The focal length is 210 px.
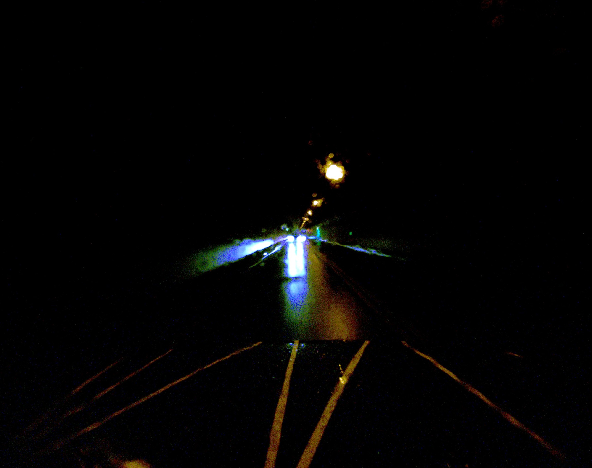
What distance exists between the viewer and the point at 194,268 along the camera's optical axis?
6.99 m

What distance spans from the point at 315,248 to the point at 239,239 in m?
10.6

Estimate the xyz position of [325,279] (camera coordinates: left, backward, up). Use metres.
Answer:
(-1.01, -7.41, -1.54)

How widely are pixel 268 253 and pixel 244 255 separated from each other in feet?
10.7

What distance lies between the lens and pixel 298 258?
13.4 m

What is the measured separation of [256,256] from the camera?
13945mm

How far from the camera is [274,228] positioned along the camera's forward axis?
105ft

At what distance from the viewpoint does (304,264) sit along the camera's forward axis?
11.0 meters

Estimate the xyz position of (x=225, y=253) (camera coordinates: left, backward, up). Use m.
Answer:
(3.46, -10.07, -0.81)

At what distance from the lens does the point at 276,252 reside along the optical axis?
723 inches

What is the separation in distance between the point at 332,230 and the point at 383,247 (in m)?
24.5

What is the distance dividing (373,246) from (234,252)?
1259cm

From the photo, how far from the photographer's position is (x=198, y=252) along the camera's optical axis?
740cm

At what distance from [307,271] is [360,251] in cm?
893

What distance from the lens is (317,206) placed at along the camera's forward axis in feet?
84.9

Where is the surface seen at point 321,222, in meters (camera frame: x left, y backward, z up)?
(-6.53, -56.37, 3.86)

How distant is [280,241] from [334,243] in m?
13.1

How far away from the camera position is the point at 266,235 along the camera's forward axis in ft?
78.0
